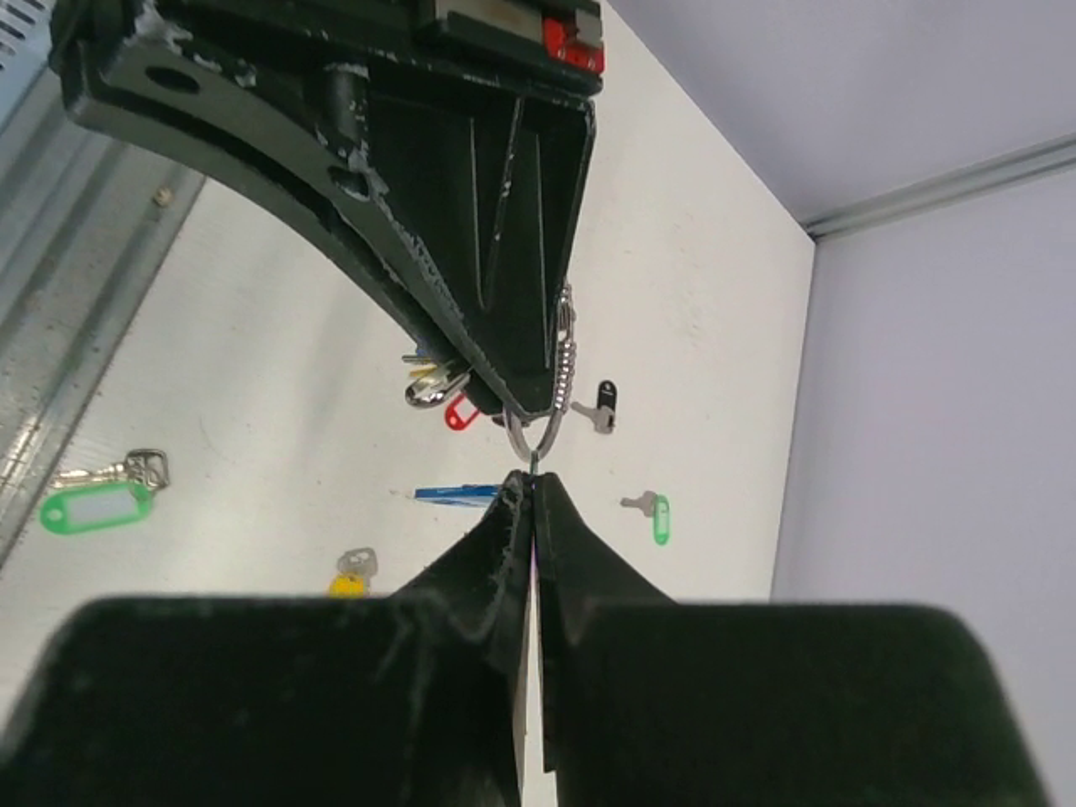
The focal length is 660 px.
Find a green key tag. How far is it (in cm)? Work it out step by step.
Position in the image: (91, 508)
Endpoints: (93, 487), (99, 529)
Apparent size = sqrt((99 - 93)^2 + (529 - 487)^2) = 42 px
Physical size: about 2.2 cm
Depth = focal length * physical size / apparent size = 660 * 2.2 / 42 = 34.6 cm
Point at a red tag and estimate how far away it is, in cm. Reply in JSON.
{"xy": [454, 416], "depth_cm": 50.0}
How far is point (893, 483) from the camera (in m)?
0.747
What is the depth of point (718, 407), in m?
0.738
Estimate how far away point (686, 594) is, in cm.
66.8
